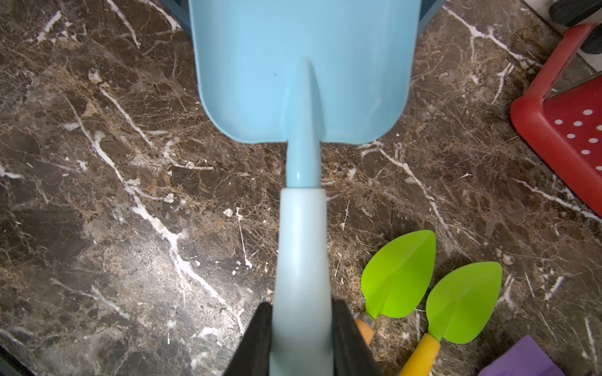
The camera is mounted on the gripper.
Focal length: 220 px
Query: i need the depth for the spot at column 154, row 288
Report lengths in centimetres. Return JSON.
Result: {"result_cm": 22.6}
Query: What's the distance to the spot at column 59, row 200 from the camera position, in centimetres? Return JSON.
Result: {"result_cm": 22.5}
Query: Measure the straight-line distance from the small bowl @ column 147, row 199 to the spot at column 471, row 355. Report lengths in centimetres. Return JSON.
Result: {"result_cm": null}
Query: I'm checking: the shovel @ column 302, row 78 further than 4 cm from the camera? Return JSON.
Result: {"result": true}
